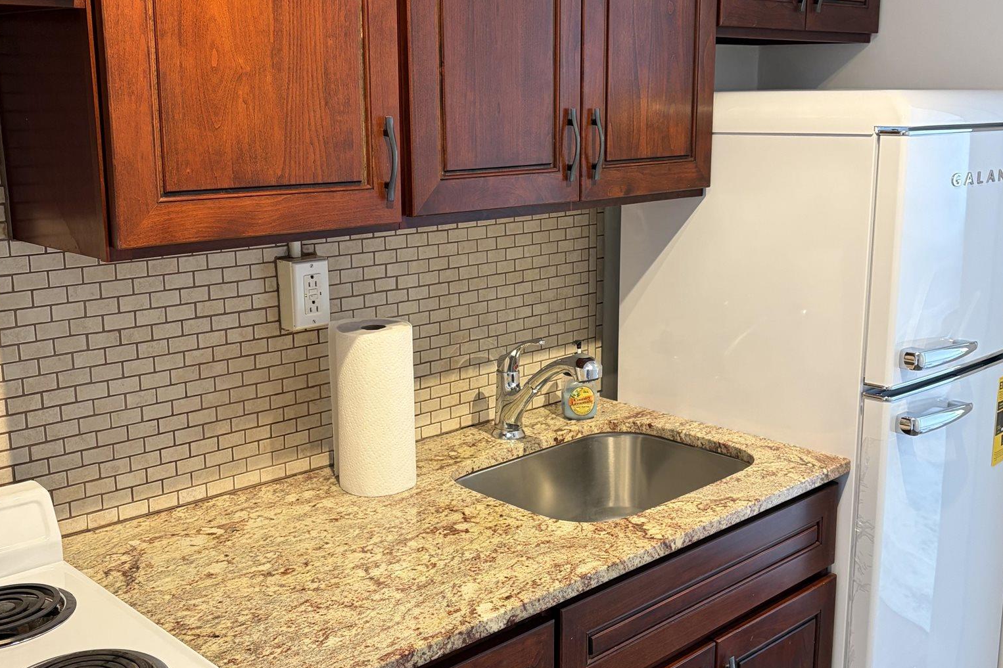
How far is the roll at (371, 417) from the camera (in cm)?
193.9
